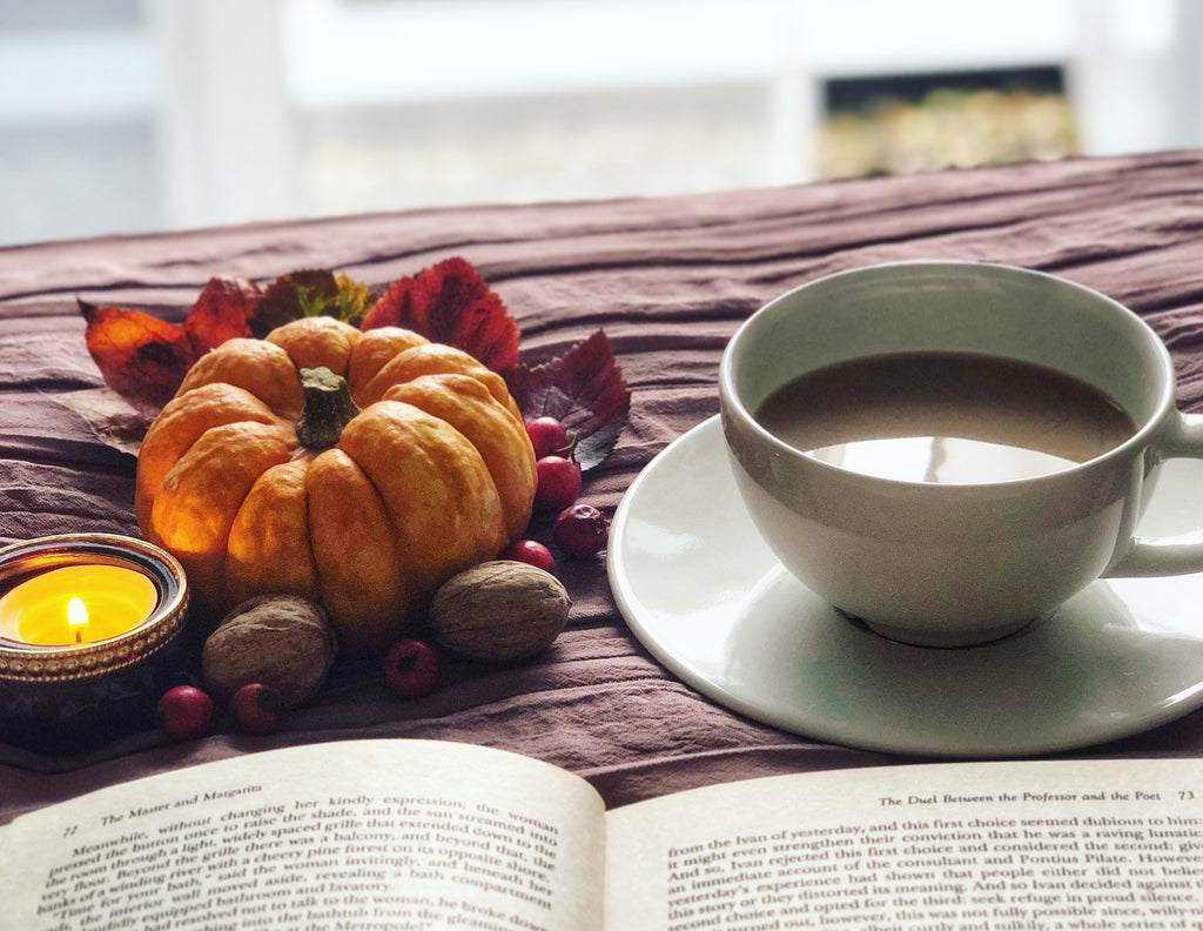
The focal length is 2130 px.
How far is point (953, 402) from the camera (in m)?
0.563
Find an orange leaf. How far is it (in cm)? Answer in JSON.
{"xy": [138, 353], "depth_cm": 63.5}
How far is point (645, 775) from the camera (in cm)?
51.1
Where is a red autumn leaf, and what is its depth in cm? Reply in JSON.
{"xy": [451, 312], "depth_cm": 63.2}
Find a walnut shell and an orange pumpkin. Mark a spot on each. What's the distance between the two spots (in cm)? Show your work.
Walnut shell: at (499, 610), depth ≈ 53.5 cm
Orange pumpkin: at (337, 473), depth ≈ 53.1 cm
Offset in the image plane ≈ 5.3 cm
Depth offset = 53.5 − 53.1 = 0.4 cm
Straight-line distance = √(offset in the image plane² + depth offset²) = √(5.3² + 0.4²) = 5.3 cm
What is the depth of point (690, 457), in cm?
60.4
